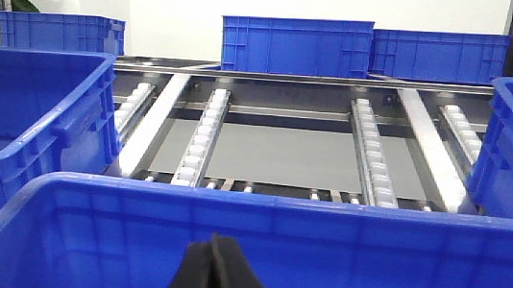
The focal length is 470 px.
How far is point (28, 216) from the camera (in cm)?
38.6
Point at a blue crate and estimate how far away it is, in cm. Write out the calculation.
Position in the image: (273, 45)
Opposite edges: (223, 42), (369, 50)
Size in pixels = √((369 − 223)² + (50 − 42)²) = 146 px
Actual size ≈ 36.5 cm
Depth = focal length × actual size / size in pixels = 470 × 36.5 / 146 = 117.5 cm
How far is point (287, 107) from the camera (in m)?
0.964
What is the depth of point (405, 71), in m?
1.412
